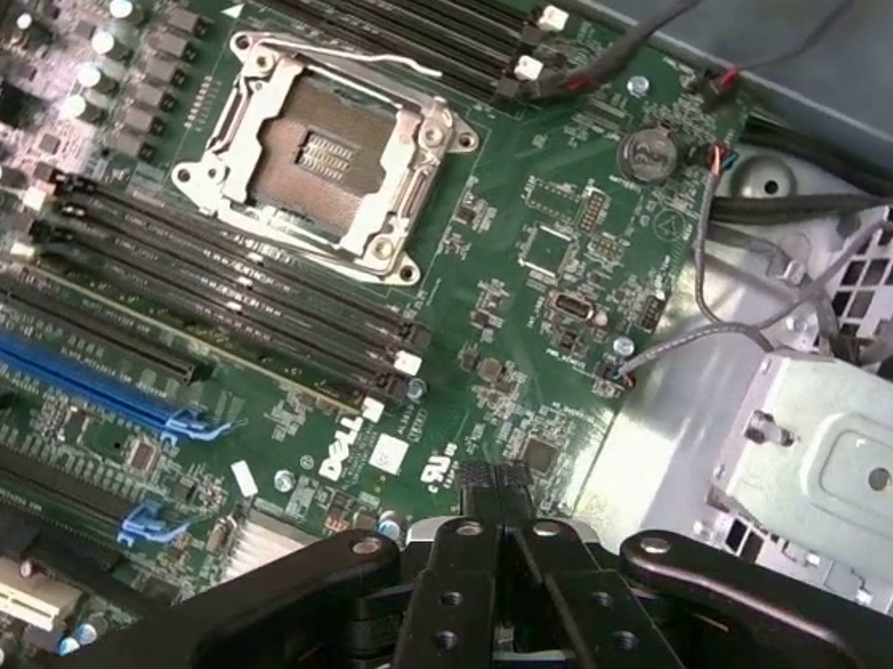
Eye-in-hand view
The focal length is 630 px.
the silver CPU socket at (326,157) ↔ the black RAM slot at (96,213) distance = 90 millimeters
